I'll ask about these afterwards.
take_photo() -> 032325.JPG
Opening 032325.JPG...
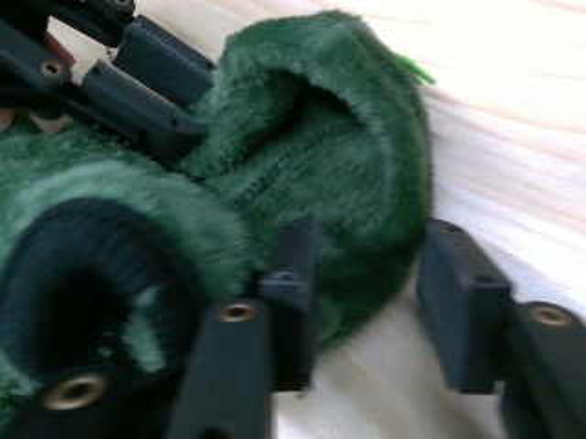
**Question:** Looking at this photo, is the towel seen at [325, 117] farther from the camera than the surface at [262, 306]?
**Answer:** yes

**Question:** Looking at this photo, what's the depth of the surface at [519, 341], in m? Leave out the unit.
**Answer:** 0.061

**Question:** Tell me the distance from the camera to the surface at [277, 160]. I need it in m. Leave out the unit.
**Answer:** 0.128

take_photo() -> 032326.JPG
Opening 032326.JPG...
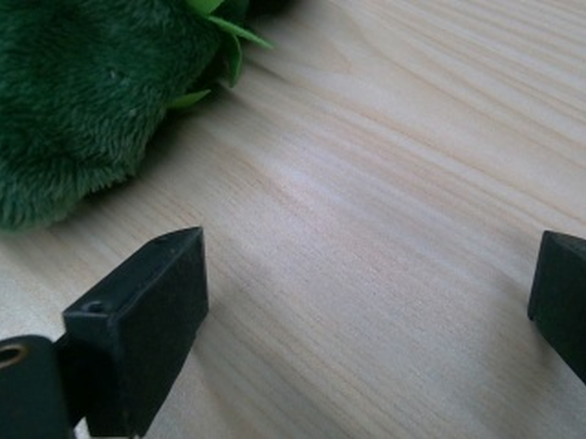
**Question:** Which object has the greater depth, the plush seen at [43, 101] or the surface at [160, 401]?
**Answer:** plush seen at [43, 101]

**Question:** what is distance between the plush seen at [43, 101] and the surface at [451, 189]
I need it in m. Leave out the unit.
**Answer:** 0.112

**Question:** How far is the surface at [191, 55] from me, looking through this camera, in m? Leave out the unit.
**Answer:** 0.121

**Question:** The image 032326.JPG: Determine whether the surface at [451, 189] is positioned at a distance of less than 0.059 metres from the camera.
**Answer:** no

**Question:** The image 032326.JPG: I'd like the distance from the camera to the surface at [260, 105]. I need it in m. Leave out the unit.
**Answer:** 0.138

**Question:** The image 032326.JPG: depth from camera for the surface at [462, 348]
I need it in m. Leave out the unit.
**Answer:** 0.094

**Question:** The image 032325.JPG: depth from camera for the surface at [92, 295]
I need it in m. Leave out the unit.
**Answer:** 0.089

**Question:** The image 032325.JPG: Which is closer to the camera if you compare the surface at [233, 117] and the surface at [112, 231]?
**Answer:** surface at [112, 231]

